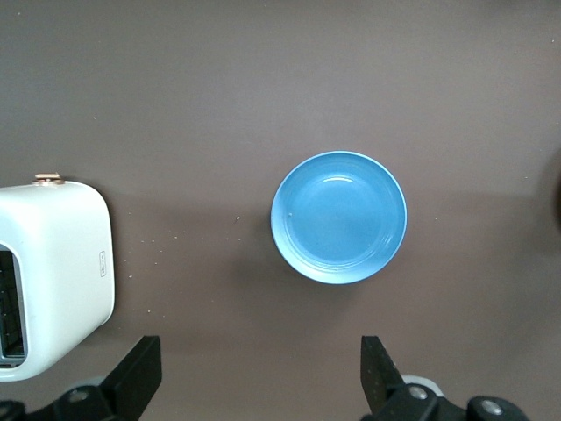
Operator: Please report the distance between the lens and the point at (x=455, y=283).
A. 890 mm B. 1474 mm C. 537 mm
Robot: C
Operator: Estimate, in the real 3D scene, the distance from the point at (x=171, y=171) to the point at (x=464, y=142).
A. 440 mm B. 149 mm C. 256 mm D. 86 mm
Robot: A
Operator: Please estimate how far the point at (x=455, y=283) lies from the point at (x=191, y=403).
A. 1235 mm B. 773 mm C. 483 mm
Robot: C
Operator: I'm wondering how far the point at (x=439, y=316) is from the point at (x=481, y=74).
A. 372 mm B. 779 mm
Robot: A
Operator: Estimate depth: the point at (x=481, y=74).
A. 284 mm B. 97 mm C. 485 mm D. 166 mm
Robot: C
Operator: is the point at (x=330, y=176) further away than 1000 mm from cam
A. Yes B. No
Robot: B
